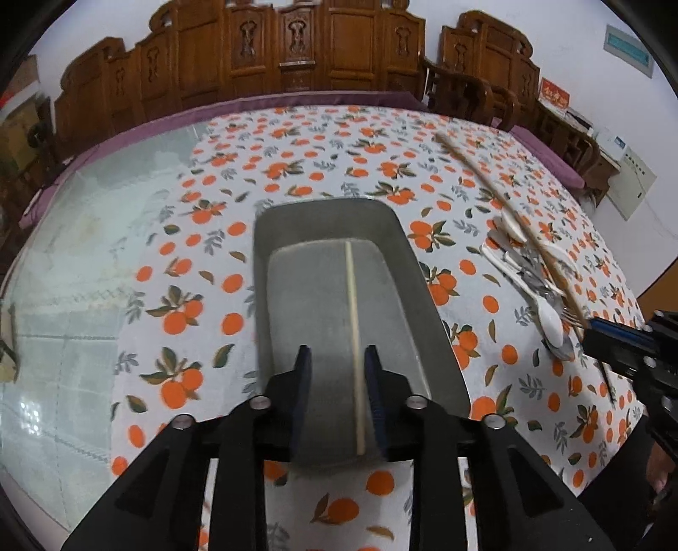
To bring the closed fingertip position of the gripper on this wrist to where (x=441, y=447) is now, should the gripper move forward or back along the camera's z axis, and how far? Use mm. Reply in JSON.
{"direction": "back", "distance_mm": 73}

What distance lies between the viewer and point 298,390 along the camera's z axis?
0.294 feet

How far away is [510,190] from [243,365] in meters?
0.484

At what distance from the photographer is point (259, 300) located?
0.621 ft

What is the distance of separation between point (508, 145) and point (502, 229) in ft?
1.421

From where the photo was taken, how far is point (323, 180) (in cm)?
32.7

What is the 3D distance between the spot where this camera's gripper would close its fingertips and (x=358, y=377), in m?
0.072

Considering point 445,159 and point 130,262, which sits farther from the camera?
point 445,159

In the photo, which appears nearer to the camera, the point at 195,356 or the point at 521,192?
the point at 195,356

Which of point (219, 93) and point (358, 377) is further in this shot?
point (219, 93)

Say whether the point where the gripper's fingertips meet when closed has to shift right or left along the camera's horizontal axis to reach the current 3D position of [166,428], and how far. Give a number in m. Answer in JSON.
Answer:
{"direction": "left", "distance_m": 0.054}

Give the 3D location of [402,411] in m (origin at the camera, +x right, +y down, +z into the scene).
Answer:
(0.021, 0.040, 0.077)

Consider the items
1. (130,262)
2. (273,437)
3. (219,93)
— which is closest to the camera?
(273,437)

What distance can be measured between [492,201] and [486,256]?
0.434ft

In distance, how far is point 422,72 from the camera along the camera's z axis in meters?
0.858

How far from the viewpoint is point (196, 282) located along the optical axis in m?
0.232

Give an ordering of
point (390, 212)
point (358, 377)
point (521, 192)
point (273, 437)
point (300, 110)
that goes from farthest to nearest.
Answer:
1. point (300, 110)
2. point (521, 192)
3. point (390, 212)
4. point (358, 377)
5. point (273, 437)

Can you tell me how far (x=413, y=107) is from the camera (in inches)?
33.95

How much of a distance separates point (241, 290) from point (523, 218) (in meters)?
0.412

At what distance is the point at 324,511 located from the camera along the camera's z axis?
135 mm

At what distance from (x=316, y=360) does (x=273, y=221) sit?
0.126m

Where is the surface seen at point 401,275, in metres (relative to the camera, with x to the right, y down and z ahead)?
(0.055, -0.012, 0.223)

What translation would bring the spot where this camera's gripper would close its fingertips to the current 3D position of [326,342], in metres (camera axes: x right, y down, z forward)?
(-0.009, 0.009, 0.075)

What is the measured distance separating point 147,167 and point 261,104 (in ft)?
2.176

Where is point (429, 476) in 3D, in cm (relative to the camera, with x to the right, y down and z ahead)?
(2.2, 4.6, 4.8)

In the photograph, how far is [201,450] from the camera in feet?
0.200

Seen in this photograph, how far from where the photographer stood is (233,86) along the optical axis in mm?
836
